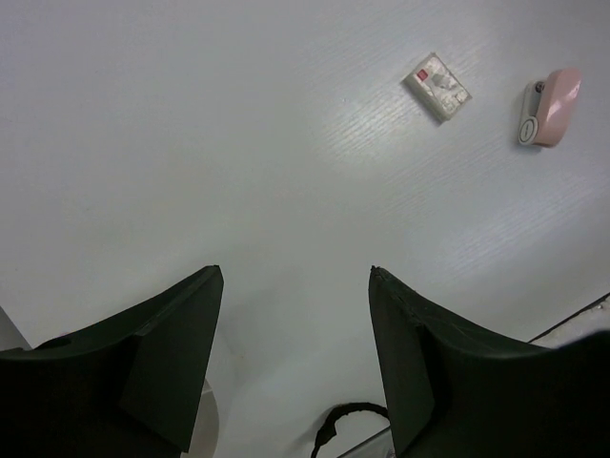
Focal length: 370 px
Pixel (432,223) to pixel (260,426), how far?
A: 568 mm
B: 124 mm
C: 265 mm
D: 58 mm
C
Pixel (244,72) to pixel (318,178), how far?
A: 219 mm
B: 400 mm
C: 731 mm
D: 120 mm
D
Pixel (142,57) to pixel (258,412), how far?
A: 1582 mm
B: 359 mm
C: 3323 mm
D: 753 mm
B
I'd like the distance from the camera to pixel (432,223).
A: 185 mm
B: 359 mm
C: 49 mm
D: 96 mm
B
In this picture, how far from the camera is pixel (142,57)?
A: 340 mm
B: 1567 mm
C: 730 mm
A
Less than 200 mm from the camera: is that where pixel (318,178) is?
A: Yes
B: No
B
